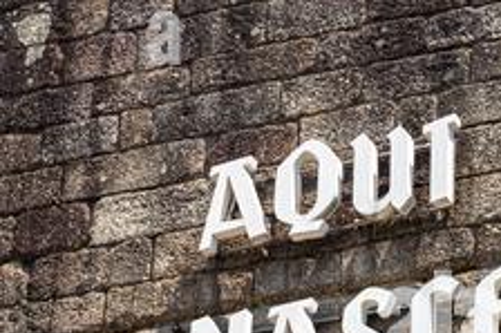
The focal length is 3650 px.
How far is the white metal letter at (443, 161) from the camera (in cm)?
1307.0
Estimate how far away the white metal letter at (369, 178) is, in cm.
1310.9
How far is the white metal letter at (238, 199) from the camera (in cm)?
1335.2
